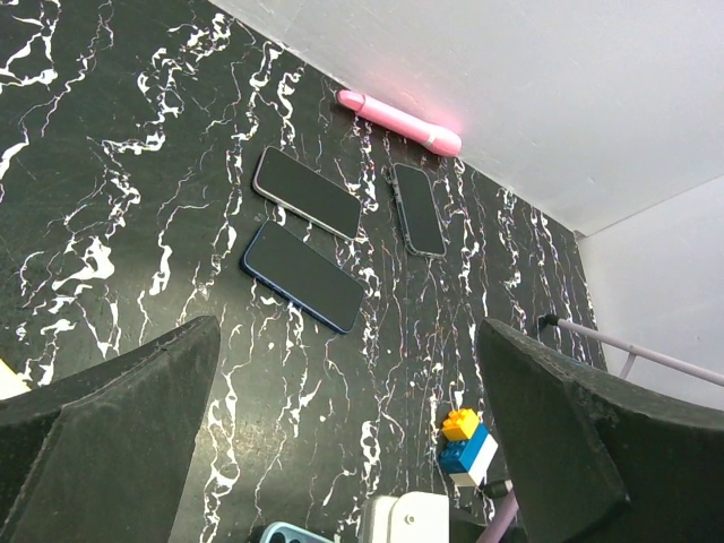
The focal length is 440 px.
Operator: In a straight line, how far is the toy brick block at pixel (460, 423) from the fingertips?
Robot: 16.5 inches
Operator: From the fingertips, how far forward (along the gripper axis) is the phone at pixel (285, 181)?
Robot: 13.6 inches
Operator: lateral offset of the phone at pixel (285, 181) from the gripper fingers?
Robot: 3.2 inches left
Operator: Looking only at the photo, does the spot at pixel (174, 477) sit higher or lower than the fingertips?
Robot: lower
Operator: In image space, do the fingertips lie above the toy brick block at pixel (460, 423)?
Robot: yes
